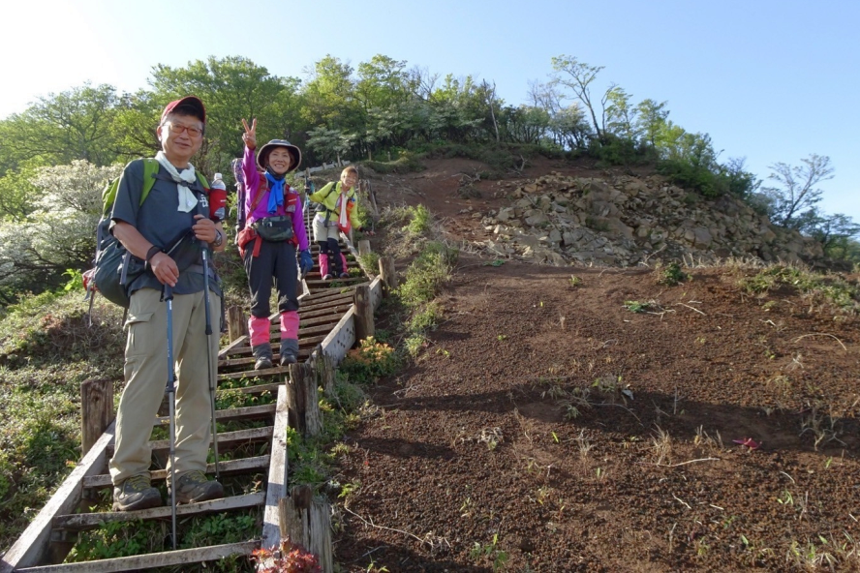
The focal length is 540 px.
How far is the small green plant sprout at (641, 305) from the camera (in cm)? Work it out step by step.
Endpoints: (623, 305), (654, 306)
Physical size ≈ 36.9 cm
Size in pixels = √((654 − 623)² + (306 − 305)²) = 31 px
Distance = focal length × physical size / size in pixels = 540 × 36.9 / 31 = 642.8 cm
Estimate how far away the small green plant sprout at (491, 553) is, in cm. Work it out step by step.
Endpoints: (469, 554), (509, 554)
Physical size ≈ 22.7 cm
Size in pixels = 509 − 469 = 40 px
Distance = focal length × physical size / size in pixels = 540 × 22.7 / 40 = 306.4 cm
